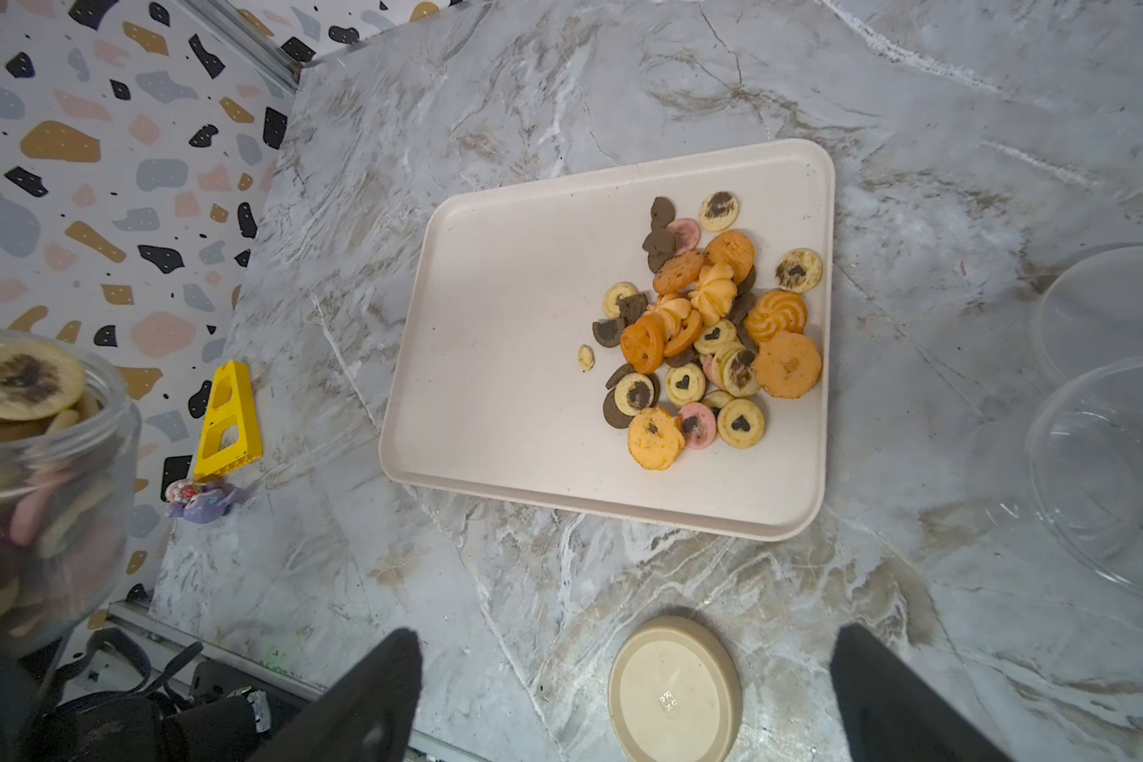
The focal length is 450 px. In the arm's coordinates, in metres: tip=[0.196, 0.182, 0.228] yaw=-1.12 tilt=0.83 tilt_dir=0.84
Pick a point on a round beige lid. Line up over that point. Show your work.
Round beige lid: at (675, 683)
Going straight down, the gripper lands at: (760, 576)
Error right in the picture ≈ -0.052 m
Error up in the picture ≈ -0.057 m
Picture right, in the arm's axes = (cos(yaw), sin(yaw)) = (cos(-1.12), sin(-1.12)) = (0.436, -0.900)
Picture up, in the arm's axes = (-sin(yaw), cos(yaw)) = (0.900, 0.436)
Move = error right × picture right + error up × picture up = -0.052 × (0.436, -0.900) + (-0.057) × (0.900, 0.436) = (-0.074, 0.022) m
Goal = tip + move = (0.196, 0.182) + (-0.074, 0.022) = (0.122, 0.204) m
Distance to move = √((-0.074)² + 0.022²) = 0.077 m
Lined up to begin with (within 0.02 m)? 0.077 ≥ 0.02, so no
